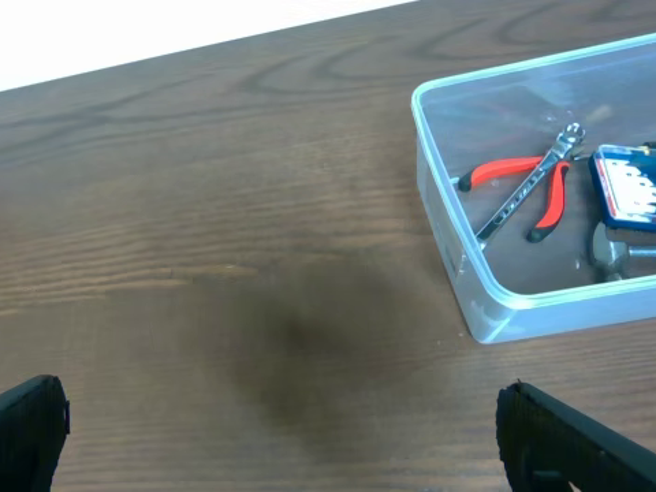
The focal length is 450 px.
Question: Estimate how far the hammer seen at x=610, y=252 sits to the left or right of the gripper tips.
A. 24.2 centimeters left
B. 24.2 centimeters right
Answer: B.

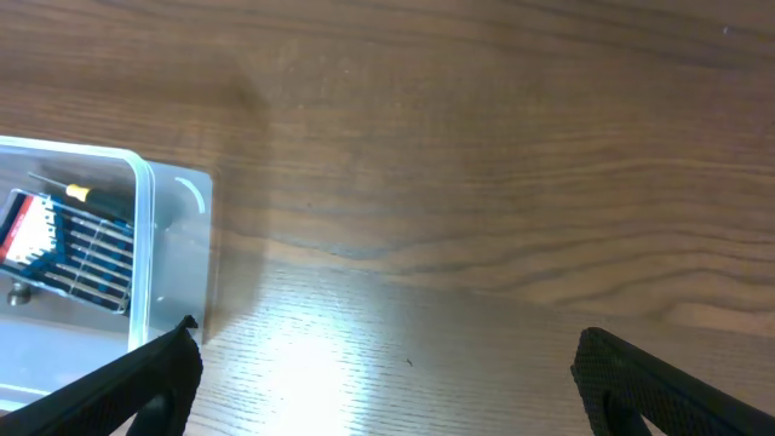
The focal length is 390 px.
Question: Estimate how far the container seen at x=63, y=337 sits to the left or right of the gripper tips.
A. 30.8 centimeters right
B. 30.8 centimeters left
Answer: B.

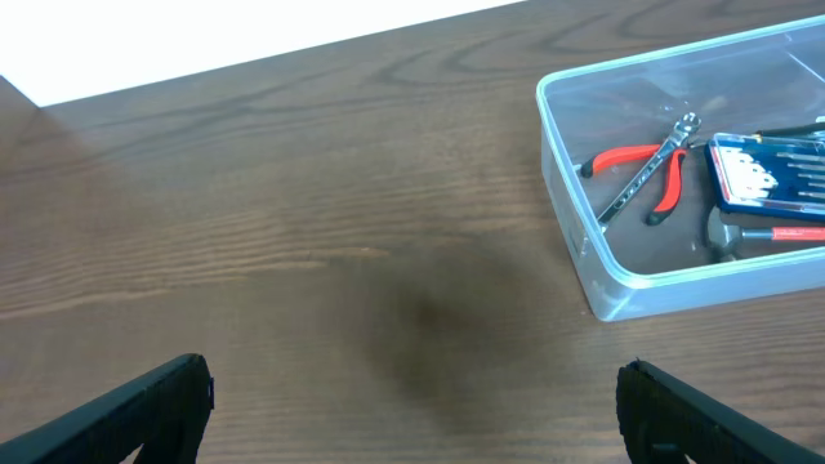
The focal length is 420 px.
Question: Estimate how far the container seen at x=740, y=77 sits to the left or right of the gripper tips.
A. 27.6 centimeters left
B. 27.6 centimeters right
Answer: B.

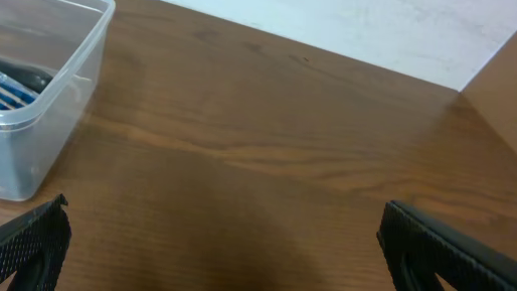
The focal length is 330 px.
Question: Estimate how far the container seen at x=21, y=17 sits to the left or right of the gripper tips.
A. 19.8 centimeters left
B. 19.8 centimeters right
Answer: A.

